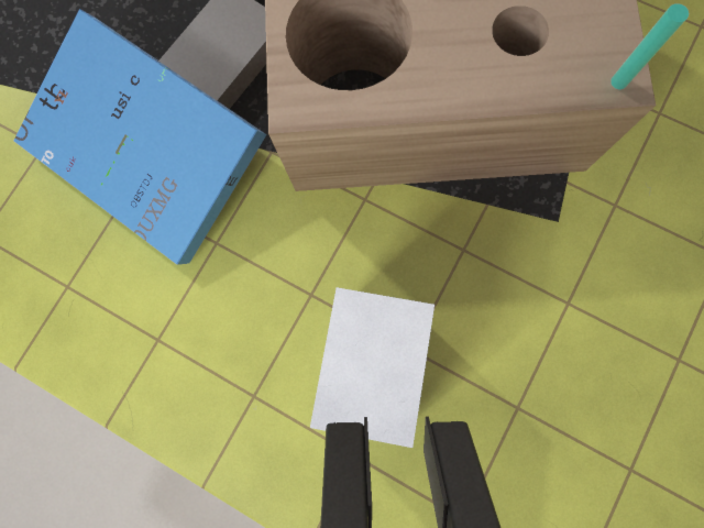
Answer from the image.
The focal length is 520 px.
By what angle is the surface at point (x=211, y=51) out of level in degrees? approximately 0 deg
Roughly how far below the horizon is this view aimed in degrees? approximately 79 deg
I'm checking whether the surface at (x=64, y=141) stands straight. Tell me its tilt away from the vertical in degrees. approximately 72 deg
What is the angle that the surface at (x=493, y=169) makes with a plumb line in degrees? approximately 0 deg
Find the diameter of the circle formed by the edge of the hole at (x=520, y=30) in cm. approximately 2.2cm
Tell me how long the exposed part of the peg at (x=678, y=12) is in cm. approximately 4.0cm
